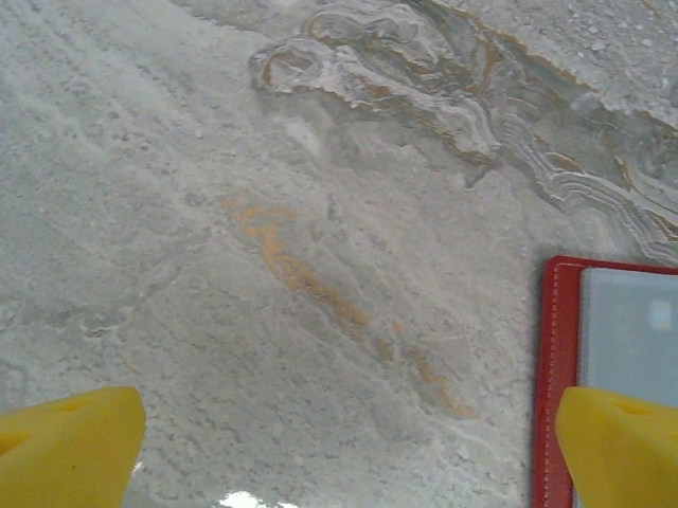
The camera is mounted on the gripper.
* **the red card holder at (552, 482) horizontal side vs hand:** Right.
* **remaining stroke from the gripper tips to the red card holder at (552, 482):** 3.4 centimeters.
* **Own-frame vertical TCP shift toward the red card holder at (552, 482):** Down.
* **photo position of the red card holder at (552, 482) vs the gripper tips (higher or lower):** Lower.
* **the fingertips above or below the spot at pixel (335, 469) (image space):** Above.
